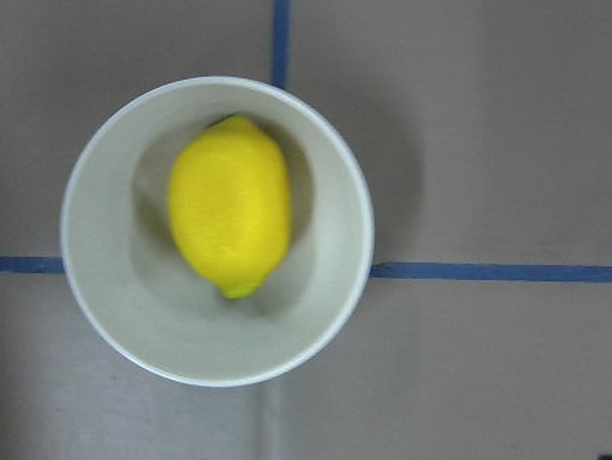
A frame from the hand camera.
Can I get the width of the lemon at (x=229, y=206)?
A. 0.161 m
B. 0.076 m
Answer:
B.
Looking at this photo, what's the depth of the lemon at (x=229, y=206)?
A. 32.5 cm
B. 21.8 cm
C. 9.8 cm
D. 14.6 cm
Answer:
A.
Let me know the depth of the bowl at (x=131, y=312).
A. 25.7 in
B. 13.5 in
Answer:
B.
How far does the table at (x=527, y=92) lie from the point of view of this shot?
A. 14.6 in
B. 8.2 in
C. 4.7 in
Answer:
A.
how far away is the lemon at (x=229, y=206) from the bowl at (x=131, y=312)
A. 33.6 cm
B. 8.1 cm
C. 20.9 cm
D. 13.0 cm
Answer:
B.
